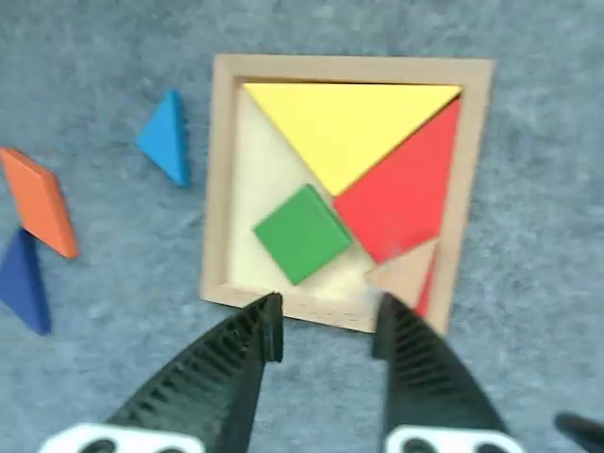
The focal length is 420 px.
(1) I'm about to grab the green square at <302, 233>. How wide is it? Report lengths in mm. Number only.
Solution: 37
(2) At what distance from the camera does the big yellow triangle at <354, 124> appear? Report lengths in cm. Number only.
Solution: 18.4
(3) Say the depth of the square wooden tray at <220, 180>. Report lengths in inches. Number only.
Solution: 8.2
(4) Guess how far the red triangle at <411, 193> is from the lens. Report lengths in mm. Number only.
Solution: 183
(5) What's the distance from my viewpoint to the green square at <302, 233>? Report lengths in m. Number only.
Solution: 0.197
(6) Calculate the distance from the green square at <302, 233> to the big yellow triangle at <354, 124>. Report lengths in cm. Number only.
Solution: 5.4
